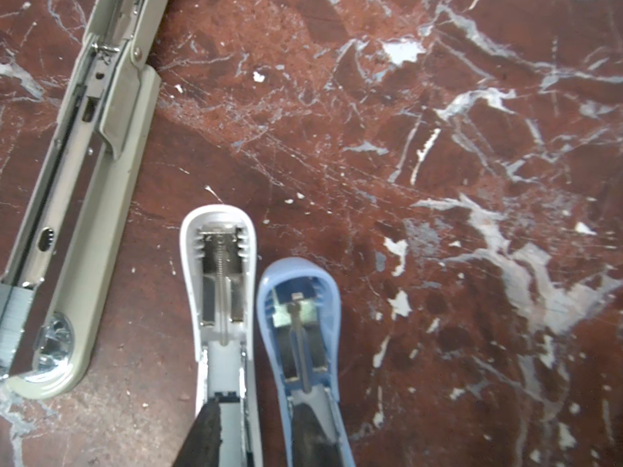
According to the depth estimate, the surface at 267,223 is 16.0 centimeters from the camera.
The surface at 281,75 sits 17.6 centimeters from the camera.
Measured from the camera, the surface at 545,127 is 19.3 centimeters away.
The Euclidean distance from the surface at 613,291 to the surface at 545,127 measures 7.8 centimeters.
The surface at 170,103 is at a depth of 16.4 centimeters.
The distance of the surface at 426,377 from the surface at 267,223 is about 9.5 centimeters.
